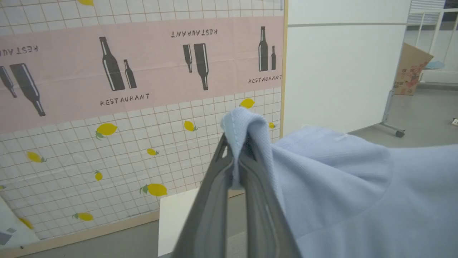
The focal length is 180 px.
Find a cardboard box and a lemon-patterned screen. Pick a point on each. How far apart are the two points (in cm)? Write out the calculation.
Cardboard box: pixel (411, 70), depth ~ 183.1 cm
Lemon-patterned screen: pixel (118, 151), depth ~ 69.1 cm
Difference across the image ~ 255.0 cm
Depth difference = 183.1 - 69.1 = 114.0 cm
Distance = sqrt(difference across the image**2 + depth difference**2) = sqrt(255.0**2 + 114.0**2) = 279.3 cm
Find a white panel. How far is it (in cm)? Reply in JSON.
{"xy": [343, 71], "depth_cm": 112.1}
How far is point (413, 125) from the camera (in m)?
1.462
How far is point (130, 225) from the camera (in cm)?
84.0
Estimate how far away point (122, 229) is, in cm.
83.8
